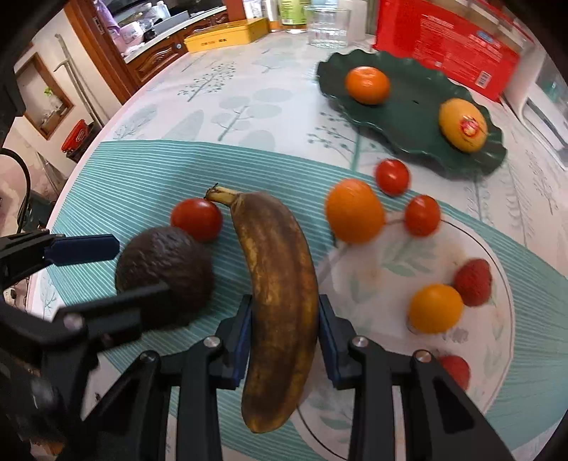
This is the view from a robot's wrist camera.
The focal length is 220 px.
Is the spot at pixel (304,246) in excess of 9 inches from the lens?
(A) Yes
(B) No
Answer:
B
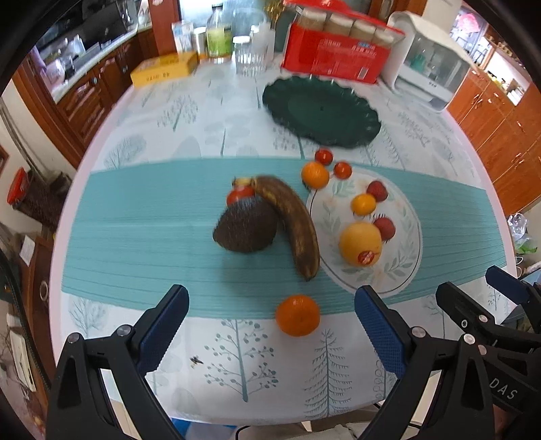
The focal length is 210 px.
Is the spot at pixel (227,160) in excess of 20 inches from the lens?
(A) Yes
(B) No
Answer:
B
